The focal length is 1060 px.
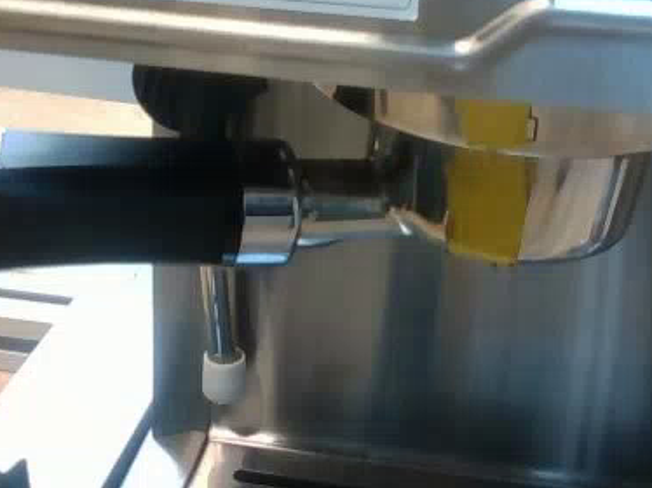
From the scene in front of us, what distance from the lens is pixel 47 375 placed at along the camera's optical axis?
375 mm

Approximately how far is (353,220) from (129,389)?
0.17 m

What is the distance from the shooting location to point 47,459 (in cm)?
33.9

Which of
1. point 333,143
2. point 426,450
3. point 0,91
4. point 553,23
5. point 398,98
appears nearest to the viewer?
point 553,23

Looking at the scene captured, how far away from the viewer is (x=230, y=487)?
32.5 centimetres

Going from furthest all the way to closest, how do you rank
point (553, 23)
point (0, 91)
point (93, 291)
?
point (0, 91) → point (93, 291) → point (553, 23)

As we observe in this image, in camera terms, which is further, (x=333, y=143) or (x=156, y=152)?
(x=333, y=143)

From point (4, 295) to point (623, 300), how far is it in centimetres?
27.3

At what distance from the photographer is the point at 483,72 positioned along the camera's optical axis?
15.4 cm

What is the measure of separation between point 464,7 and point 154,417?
0.23 meters

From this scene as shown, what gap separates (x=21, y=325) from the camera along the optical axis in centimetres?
44.7

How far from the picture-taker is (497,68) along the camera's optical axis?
15.4 centimetres

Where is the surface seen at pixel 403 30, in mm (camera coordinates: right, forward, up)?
(11, 154, 31)

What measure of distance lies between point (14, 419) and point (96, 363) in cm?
3.7

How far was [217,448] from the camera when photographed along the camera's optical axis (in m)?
0.34

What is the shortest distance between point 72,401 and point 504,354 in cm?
14.7

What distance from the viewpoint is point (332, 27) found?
0.512 ft

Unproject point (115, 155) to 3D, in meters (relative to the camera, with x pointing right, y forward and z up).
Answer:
(-0.041, 0.213, 0.017)

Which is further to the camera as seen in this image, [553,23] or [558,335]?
[558,335]

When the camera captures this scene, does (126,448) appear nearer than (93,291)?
Yes

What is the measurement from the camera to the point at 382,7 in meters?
0.15

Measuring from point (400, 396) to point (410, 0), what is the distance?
0.20m

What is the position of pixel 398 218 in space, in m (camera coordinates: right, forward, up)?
(0.016, 0.231, 0.006)
